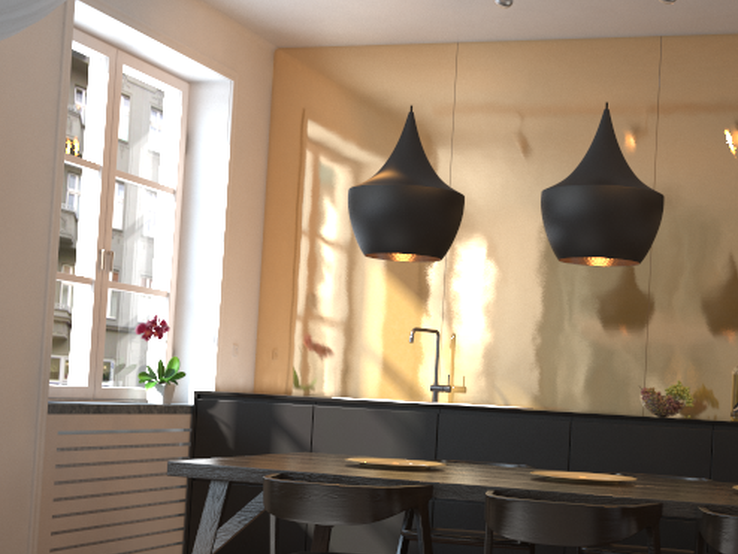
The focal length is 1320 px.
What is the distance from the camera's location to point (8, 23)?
2.23 metres

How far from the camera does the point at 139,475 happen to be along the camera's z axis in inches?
245

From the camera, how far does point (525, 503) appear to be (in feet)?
11.6

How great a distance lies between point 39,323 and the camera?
17.8ft

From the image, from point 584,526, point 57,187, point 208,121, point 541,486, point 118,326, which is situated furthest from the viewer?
point 118,326

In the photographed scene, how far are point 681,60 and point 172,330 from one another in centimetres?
292

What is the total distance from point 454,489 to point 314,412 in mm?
2475

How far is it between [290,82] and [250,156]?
0.50 m

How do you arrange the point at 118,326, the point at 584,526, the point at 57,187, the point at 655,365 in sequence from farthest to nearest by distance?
1. the point at 118,326
2. the point at 655,365
3. the point at 57,187
4. the point at 584,526

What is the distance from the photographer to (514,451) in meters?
5.95

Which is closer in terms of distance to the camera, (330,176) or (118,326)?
(330,176)

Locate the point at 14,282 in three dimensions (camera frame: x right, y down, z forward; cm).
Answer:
(-138, 3, 526)

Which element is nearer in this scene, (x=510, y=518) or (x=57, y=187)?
(x=510, y=518)

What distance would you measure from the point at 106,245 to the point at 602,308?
2.44 m

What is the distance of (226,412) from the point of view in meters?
6.49

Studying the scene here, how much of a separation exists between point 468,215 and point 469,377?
0.84m

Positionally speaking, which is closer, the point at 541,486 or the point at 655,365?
the point at 541,486

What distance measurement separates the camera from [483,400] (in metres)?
6.76

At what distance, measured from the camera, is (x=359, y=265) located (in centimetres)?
708

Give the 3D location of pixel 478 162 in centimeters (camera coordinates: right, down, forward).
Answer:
(57, -60, 689)

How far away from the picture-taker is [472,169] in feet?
22.6

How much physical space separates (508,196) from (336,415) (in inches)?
58.5

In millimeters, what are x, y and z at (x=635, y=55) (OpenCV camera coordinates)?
(1346, -1113, 6645)
